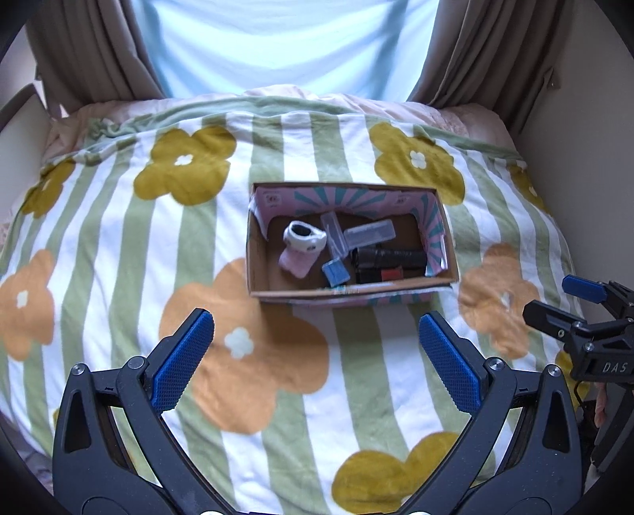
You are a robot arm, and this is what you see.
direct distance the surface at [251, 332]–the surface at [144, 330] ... 19.5cm
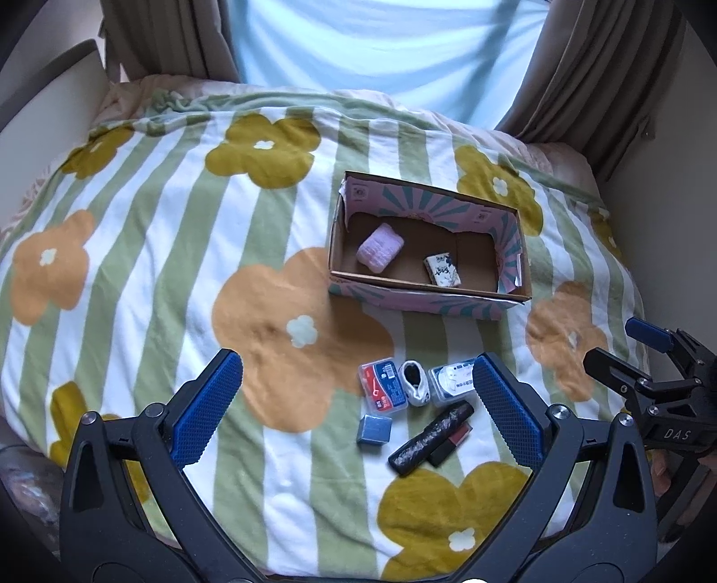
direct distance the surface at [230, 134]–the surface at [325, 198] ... 32.8cm
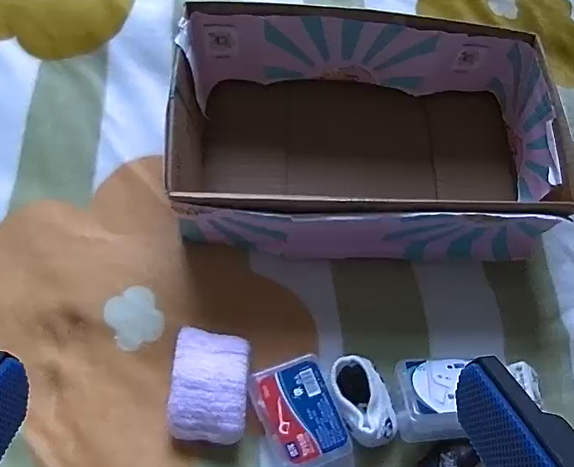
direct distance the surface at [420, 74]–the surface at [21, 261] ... 38.7cm
